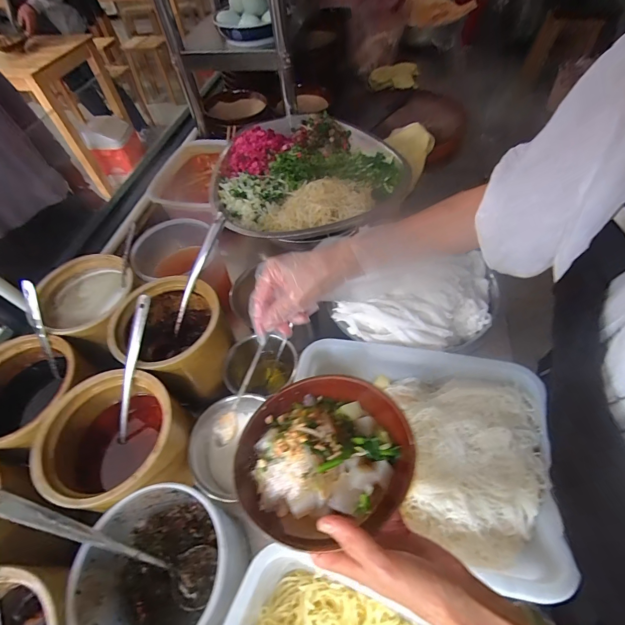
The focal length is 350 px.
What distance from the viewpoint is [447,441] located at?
43.0 cm

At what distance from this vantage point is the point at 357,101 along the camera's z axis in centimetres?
125.9

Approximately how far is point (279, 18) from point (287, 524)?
3.376 ft

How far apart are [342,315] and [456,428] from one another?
22.9cm

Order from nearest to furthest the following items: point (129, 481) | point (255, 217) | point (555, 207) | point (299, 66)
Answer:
point (555, 207) < point (129, 481) < point (255, 217) < point (299, 66)

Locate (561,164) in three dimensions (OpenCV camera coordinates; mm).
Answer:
(201, -120, 279)

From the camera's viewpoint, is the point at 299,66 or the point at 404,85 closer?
the point at 299,66

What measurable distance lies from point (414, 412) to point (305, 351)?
0.180 m

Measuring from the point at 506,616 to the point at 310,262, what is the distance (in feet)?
1.115

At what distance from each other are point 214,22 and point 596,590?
3.886 feet

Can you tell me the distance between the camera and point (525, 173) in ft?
1.022

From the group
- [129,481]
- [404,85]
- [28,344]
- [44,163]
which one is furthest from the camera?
[404,85]

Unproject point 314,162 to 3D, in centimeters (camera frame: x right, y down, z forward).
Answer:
(0.5, -33.1, 76.4)

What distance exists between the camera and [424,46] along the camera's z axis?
1.615 m

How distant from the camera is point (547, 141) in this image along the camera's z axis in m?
0.287

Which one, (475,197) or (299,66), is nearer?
(475,197)

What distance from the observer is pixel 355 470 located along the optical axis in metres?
0.333

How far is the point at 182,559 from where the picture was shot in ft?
1.431

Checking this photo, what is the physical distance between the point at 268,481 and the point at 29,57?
273.7 cm

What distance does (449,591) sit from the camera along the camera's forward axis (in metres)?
0.260

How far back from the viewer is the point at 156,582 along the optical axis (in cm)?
42.1

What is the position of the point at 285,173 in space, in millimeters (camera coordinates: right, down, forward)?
(-58, -297, 738)
